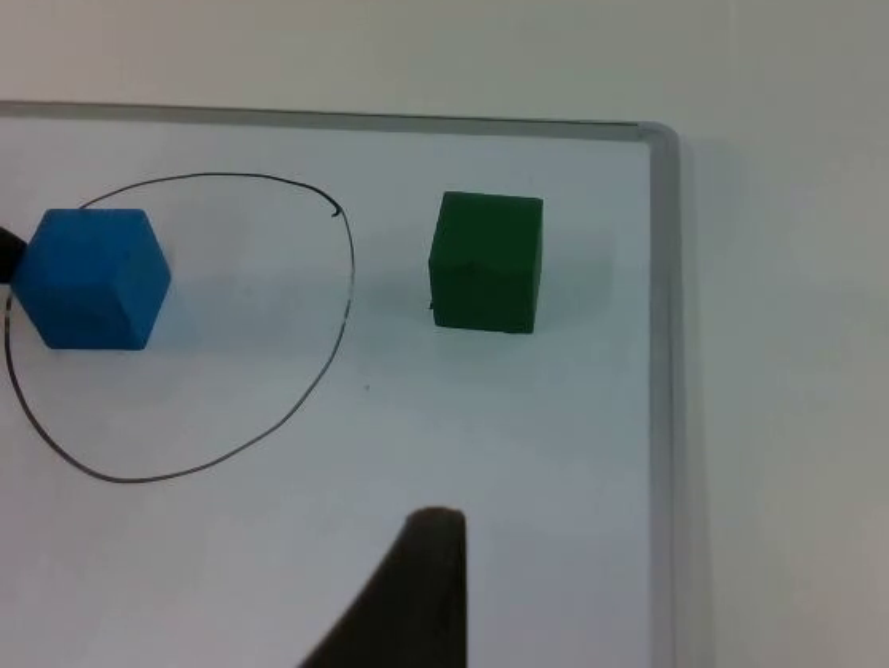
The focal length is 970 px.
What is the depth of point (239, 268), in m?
0.522
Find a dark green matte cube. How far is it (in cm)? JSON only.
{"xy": [486, 262], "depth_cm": 44.9}
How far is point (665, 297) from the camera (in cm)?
50.0
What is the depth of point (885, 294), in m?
0.501
